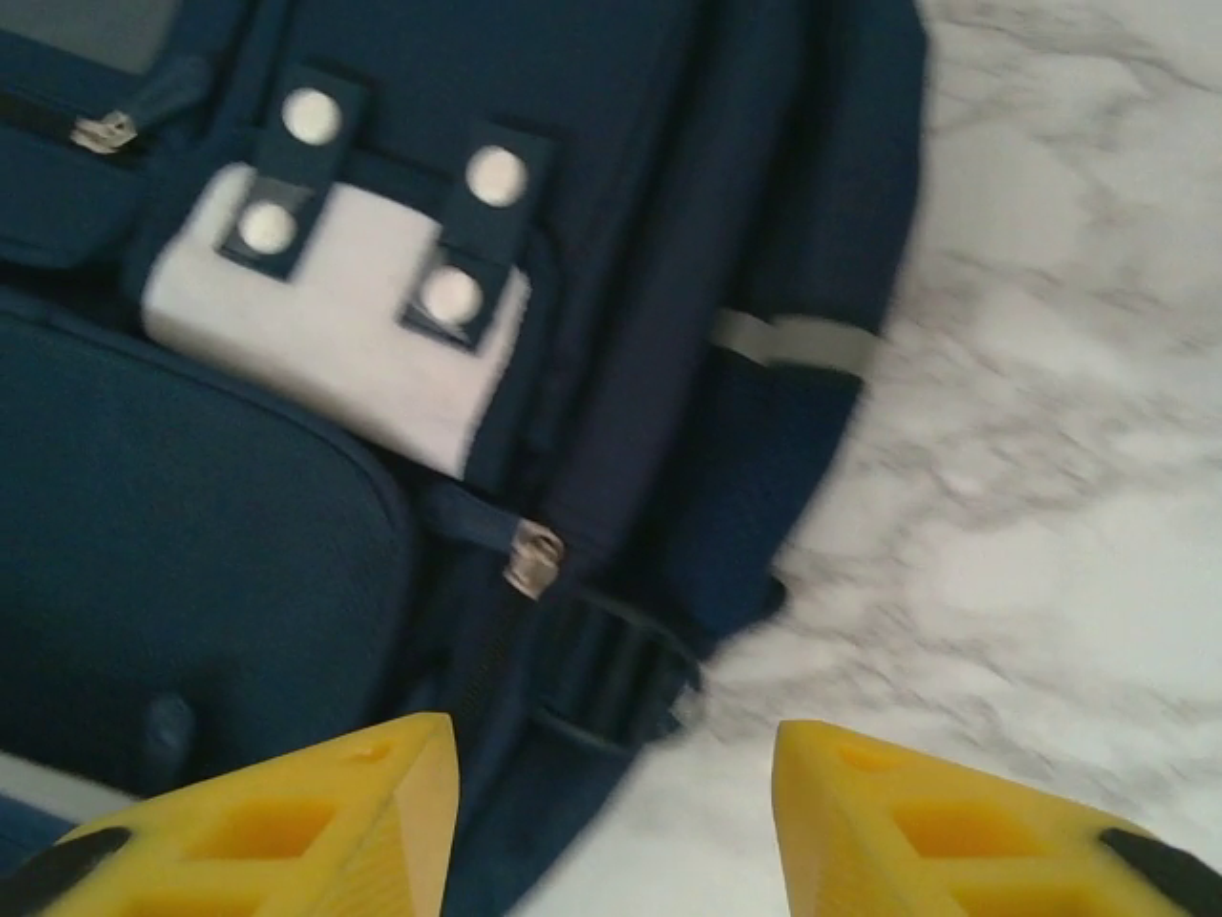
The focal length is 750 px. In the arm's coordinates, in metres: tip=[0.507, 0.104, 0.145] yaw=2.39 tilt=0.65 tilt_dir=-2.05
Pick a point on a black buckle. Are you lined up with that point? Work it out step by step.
Black buckle: at (613, 669)
Going straight down, the gripper lands at: (688, 672)
Offset right in the image ≈ -0.016 m
Offset up in the image ≈ 0.001 m
Image right, in the arm's axes = (cos(yaw), sin(yaw)) = (cos(2.39), sin(2.39)) = (-0.731, 0.683)
Image up, in the arm's axes = (-sin(yaw), cos(yaw)) = (-0.683, -0.731)
Move = offset right * image right + offset up * image up = -0.016 * (-0.731, 0.683) + 0.001 * (-0.683, -0.731) = (0.011, -0.012) m
Goal = tip + move = (0.507, 0.104) + (0.011, -0.012) = (0.518, 0.092) m
Length of the move = sqrt(0.011^2 + (-0.012)^2) = 0.016 m
Lined up (within 0.02 m)? 0.016 < 0.02, so yes
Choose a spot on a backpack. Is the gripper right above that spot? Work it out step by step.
Backpack: at (440, 329)
Going straight down, the gripper lands at: (688, 672)
Offset right in the image ≈ -0.062 m
Offset up in the image ≈ 0.084 m
Image right, in the arm's axes = (cos(yaw), sin(yaw)) = (cos(2.39), sin(2.39)) = (-0.731, 0.683)
Image up, in the arm's axes = (-sin(yaw), cos(yaw)) = (-0.683, -0.731)
Move = offset right * image right + offset up * image up = -0.062 * (-0.731, 0.683) + 0.084 * (-0.683, -0.731) = (-0.012, -0.104) m
Goal = tip + move = (0.507, 0.104) + (-0.012, -0.104) = (0.495, 0.000) m
Length of the move = sqrt((-0.012)^2 + (-0.104)^2) = 0.105 m
Lined up (within 0.02 m)? 0.105 >= 0.02, so no
